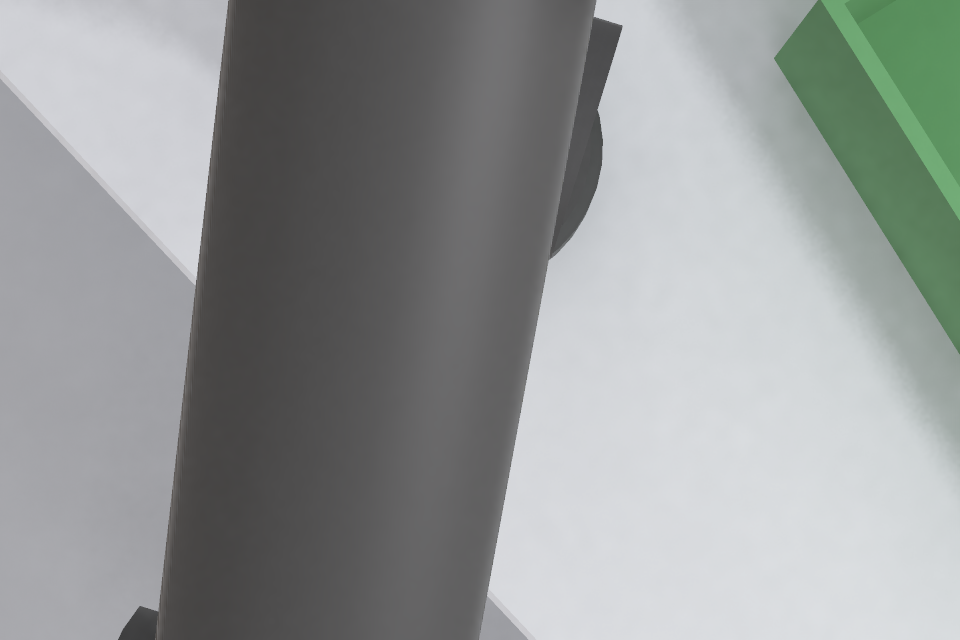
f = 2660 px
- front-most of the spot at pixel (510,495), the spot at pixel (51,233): the spot at pixel (510,495)
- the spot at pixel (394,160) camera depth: 365 mm
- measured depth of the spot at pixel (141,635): 442 mm
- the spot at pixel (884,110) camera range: 767 mm
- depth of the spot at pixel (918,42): 878 mm
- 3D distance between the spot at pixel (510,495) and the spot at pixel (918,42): 201 mm
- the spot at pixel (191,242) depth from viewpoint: 878 mm
